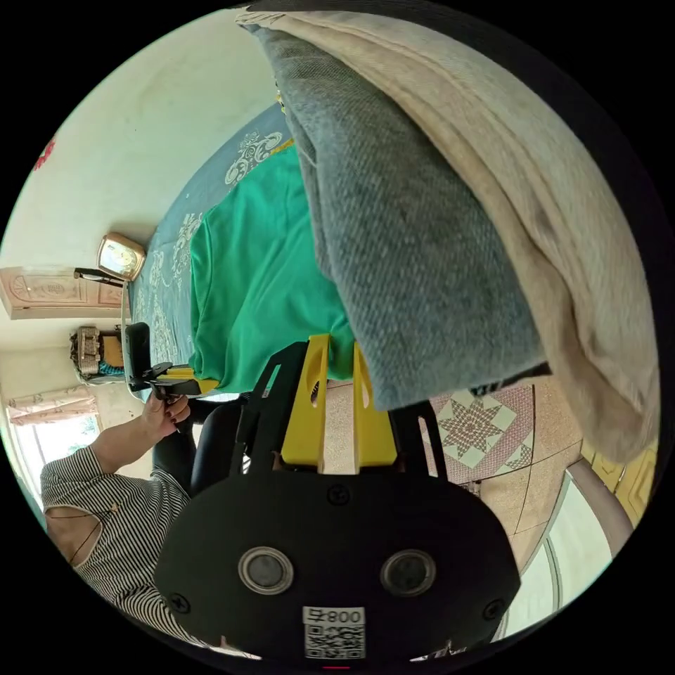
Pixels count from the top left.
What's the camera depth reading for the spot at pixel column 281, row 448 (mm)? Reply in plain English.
Somewhere near 63 mm.
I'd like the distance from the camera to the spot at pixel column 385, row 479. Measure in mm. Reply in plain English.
That's 48 mm.
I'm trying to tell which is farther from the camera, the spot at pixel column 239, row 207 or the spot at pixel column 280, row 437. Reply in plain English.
Looks like the spot at pixel column 239, row 207.
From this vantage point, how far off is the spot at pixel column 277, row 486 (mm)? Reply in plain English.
The spot at pixel column 277, row 486 sits about 45 mm away.
